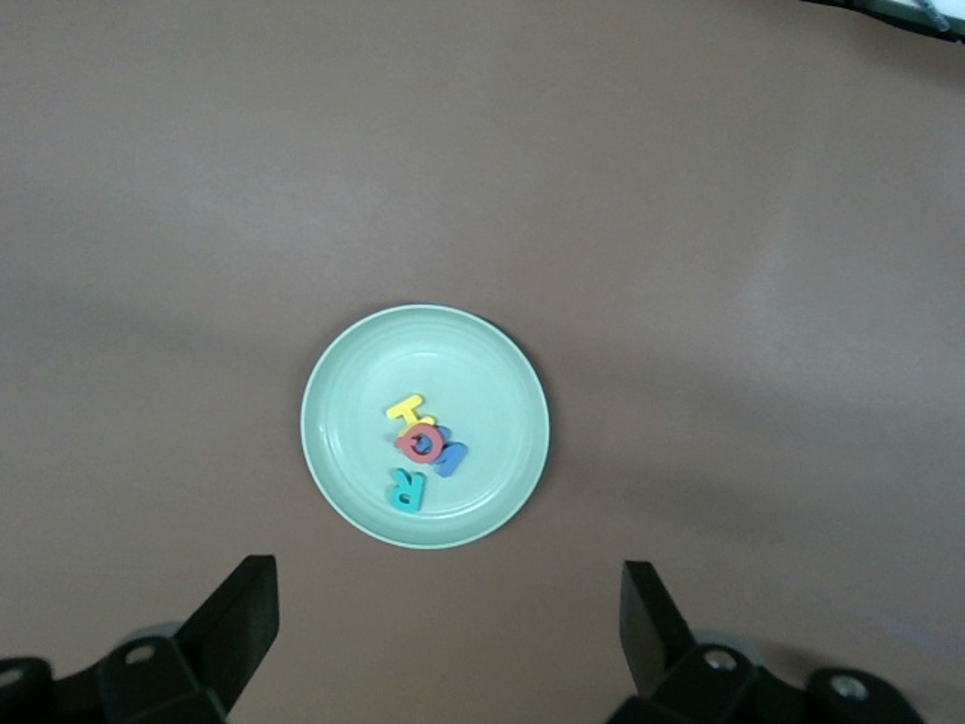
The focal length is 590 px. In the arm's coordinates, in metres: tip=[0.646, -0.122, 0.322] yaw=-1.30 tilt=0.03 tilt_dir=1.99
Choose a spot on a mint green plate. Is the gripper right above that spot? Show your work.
Mint green plate: at (444, 355)
Going straight down, the gripper lands at: (485, 407)
Offset right in the image ≈ -0.034 m
Offset up in the image ≈ 0.045 m
Image right, in the arm's axes = (cos(yaw), sin(yaw)) = (cos(-1.30), sin(-1.30)) = (0.267, -0.964)
Image up, in the arm's axes = (-sin(yaw), cos(yaw)) = (0.964, 0.267)
Move = offset right × image right + offset up × image up = -0.034 × (0.267, -0.964) + 0.045 × (0.964, 0.267) = (0.034, 0.045) m
Goal = tip + move = (0.646, -0.122) + (0.034, 0.045) = (0.680, -0.077) m
Distance to move = √(0.034² + 0.045²) = 0.056 m
Lined up (within 0.02 m)? 0.056 ≥ 0.02, so no
